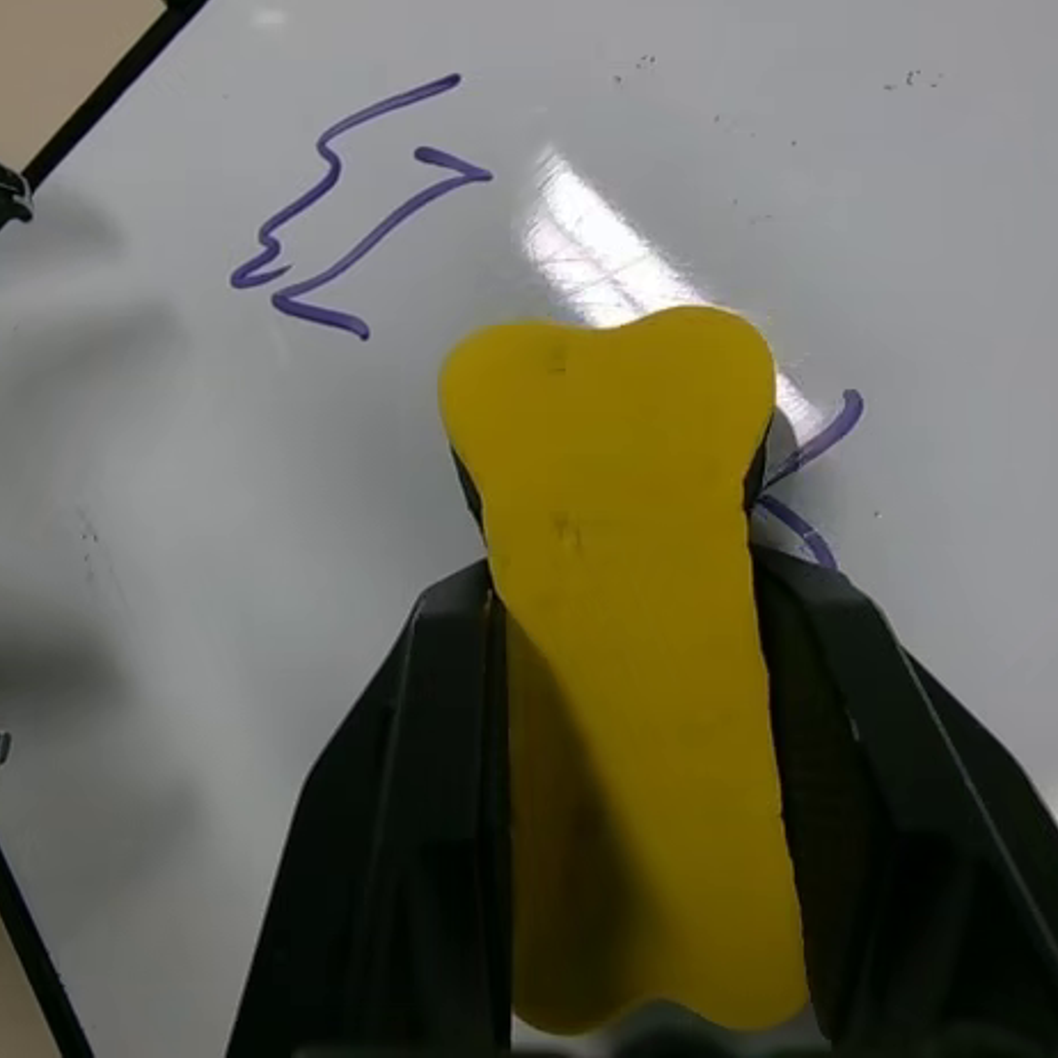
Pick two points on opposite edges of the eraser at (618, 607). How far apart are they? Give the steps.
Physical size: about 6.5 cm
Endpoints: (603, 328), (641, 1002)
Size in the image = sqrt((641 - 603)^2 + (1002 - 328)^2) = 675 px
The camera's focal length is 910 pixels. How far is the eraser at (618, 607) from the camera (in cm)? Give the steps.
Distance from the camera = focal length * physical size / size in the image = 910 * 6.5 / 675 = 8.8 cm
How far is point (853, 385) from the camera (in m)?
0.114
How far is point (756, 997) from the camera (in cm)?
7.7
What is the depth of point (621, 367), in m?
0.094
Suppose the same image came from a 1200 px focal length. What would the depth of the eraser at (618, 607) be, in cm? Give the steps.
Distance from the camera = focal length * physical size / size in the image = 1200 * 6.5 / 675 = 11.6 cm
